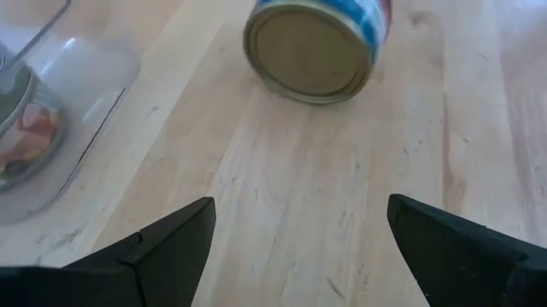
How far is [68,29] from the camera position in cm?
22.9

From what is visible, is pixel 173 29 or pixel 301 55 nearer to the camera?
pixel 301 55

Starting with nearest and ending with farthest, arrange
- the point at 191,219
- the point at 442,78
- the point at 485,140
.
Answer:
the point at 191,219 < the point at 485,140 < the point at 442,78

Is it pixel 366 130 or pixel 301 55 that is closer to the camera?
pixel 301 55

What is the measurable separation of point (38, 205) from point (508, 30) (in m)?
0.39

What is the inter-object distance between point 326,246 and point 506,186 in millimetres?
125

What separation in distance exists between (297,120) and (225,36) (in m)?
0.10

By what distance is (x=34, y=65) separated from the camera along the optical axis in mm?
209

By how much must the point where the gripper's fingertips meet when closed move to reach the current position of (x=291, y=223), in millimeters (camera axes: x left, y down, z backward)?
(1, 20, -50)

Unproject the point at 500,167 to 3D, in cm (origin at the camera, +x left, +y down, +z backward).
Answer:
(-14.9, 0.7, -18.1)

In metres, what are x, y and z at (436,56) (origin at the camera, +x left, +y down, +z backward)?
(-0.134, -0.083, -0.229)

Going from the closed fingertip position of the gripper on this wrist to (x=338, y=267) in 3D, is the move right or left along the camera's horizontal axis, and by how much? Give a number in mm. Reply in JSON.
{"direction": "right", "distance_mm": 23}

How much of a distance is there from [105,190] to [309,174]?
124 millimetres

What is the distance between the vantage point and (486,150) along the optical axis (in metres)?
0.19

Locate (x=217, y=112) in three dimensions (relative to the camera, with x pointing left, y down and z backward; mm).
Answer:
(41, -30, -194)

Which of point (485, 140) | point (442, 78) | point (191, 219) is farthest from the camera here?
point (442, 78)

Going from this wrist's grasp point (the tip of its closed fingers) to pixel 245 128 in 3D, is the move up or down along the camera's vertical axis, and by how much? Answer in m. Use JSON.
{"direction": "up", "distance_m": 0.038}

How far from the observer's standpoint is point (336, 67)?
0.544ft

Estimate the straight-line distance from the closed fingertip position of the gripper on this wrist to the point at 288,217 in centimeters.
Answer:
5.4

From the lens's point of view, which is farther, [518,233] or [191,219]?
[518,233]

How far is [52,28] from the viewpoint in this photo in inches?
9.00

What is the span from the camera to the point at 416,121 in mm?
197

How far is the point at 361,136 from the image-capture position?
18.9 centimetres

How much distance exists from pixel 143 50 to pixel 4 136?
11.4 cm

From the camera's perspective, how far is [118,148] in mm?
178

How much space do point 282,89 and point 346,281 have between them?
130mm

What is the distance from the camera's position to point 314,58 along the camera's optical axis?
0.17 m
